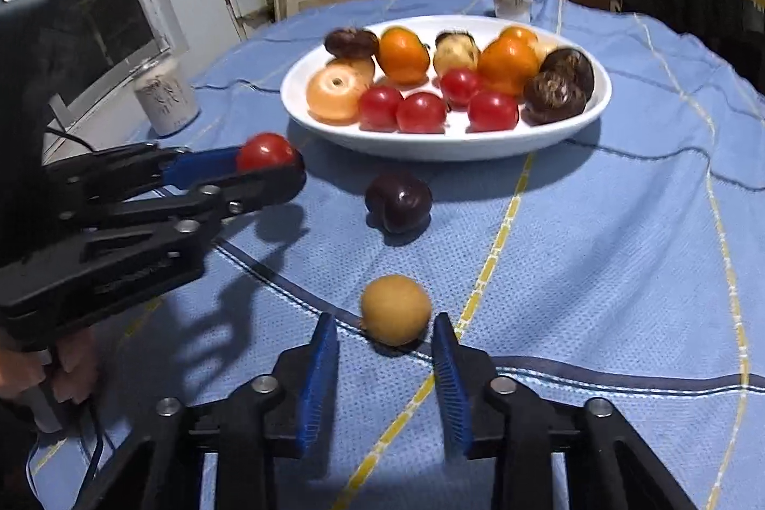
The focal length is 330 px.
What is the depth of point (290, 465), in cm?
10.4
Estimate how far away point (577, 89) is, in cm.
17.0
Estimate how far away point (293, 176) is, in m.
0.148
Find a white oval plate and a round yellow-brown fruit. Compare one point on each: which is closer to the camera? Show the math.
White oval plate: at (457, 144), depth ≈ 15.1 cm
Round yellow-brown fruit: at (394, 305), depth ≈ 11.7 cm
Depths: 11.7 < 15.1
Closer: round yellow-brown fruit
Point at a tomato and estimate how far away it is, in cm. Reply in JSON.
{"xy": [421, 113], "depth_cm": 18.3}
